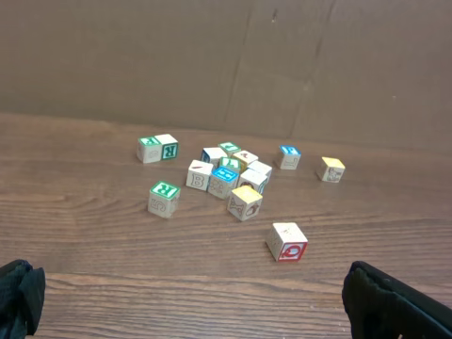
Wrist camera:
How far sideways must you move the gripper to be aligned with the small cube at pixel 244,203 (millimetres)? Roughly is fine. Tell me briefly.
Answer:
77 millimeters right or so.
How far into the scene is the small cube at pixel 244,203, counting from the camera (millimetres)? Roughly is fine. Tell me briefly.
Answer:
380 millimeters from the camera.
